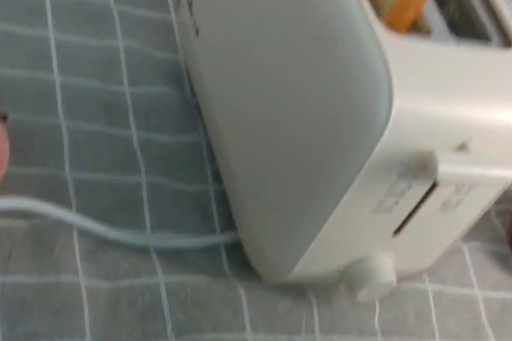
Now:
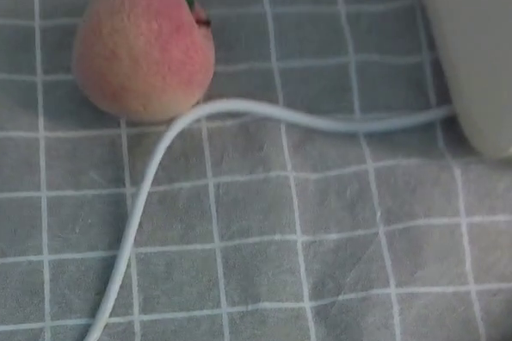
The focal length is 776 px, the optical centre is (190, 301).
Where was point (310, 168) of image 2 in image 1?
[101, 276]
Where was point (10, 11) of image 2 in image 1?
out of view
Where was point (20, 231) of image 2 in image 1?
out of view
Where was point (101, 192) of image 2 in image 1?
out of view
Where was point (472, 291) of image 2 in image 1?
out of view
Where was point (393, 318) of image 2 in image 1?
out of view
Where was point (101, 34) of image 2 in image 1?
out of view
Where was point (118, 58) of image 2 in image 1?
out of view
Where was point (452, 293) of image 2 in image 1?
out of view
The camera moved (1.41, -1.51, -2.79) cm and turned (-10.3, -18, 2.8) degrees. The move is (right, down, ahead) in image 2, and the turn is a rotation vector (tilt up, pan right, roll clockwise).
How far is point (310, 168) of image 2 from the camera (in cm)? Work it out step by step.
In image 1: (101, 276)
Lens distortion: small
Corrected for the turn = (101, 276) rotated by (10.3, 18, -2.8) degrees = (344, 130)
Shift in y = 130 - 168 = -38 px
Pixels from centre = 130 - 301 = -171 px
Depth = (focal length × move down - pixels from centre × move ahead) / shift = (776 × (-1.51) - (-171) × (-2.79)) / (-38) = (-1171.76 - 477.09) / (-38) = -1648.85 / (-38) = 43.4 cm
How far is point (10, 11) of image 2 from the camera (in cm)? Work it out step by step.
In image 1: out of view, so can't triangulate
Depth ≈ 46.9 cm
